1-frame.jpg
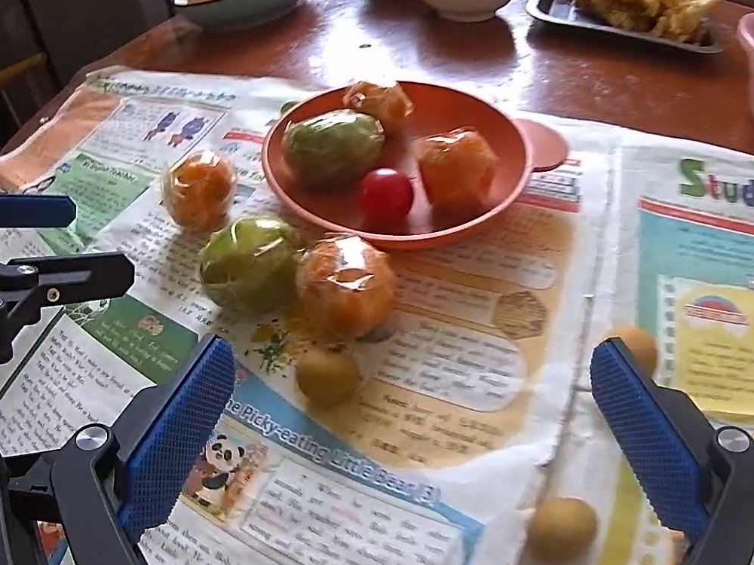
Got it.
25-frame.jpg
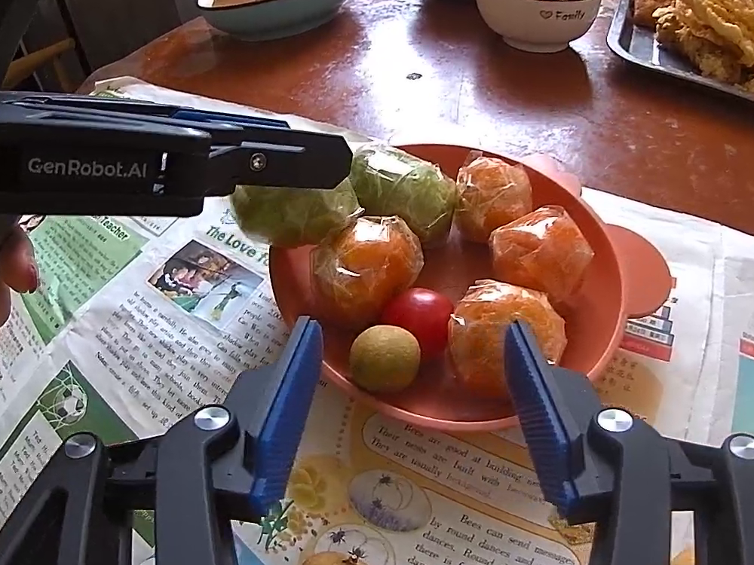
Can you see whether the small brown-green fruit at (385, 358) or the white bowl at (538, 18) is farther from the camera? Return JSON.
{"result": "white bowl"}
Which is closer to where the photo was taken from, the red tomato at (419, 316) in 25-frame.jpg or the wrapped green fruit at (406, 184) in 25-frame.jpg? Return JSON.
{"result": "red tomato"}
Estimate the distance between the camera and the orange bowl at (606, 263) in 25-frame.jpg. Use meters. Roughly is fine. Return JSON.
{"result_m": 0.18}
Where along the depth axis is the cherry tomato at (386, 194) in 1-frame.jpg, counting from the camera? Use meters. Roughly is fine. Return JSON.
{"result_m": 0.22}
